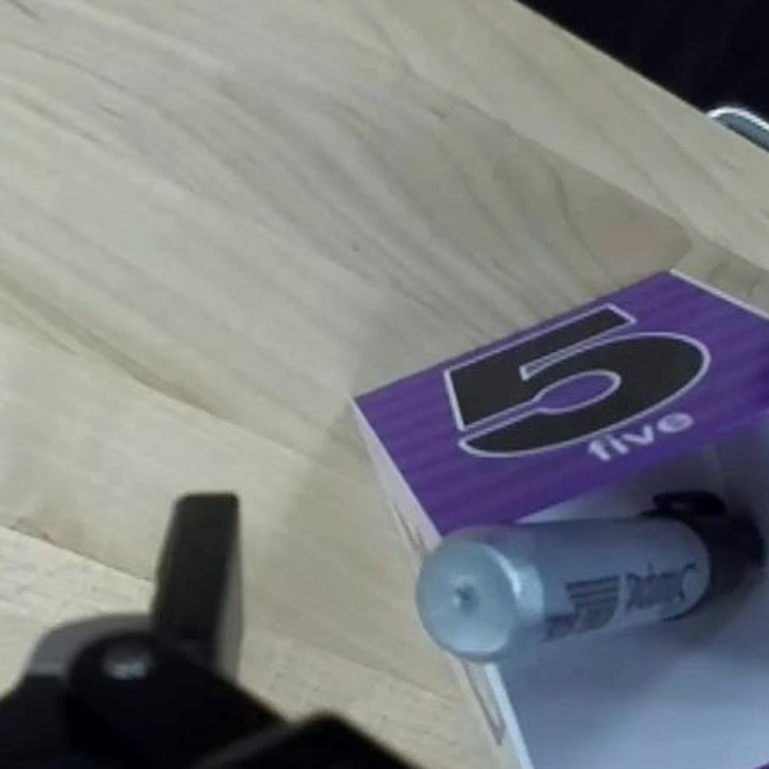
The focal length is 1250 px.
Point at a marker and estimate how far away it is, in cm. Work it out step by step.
Position in the image: (534, 583)
Endpoints: (581, 520), (598, 630)
Size in pixels = √((598 - 581)² + (630 - 520)²) = 111 px
Physical size ≈ 1.8 cm
Depth = focal length × physical size / size in pixels = 1250 × 1.8 / 111 = 20.3 cm
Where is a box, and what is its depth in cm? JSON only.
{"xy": [655, 395], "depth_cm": 22.8}
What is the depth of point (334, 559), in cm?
29.1
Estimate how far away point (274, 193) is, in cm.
26.4
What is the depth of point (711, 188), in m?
0.282
